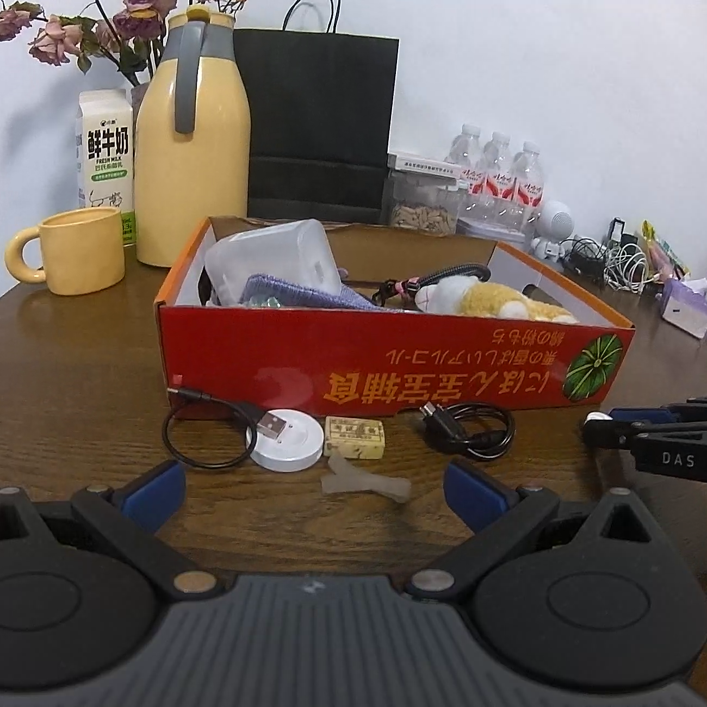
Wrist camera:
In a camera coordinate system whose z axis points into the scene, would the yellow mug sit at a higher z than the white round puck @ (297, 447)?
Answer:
yes
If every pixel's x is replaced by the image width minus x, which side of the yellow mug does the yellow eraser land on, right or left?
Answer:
left
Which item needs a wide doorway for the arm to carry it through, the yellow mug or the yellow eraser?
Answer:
the yellow mug
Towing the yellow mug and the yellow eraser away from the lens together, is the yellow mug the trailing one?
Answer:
no
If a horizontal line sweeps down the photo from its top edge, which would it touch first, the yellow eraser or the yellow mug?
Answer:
the yellow mug
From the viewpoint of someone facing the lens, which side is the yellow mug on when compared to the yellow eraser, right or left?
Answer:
right
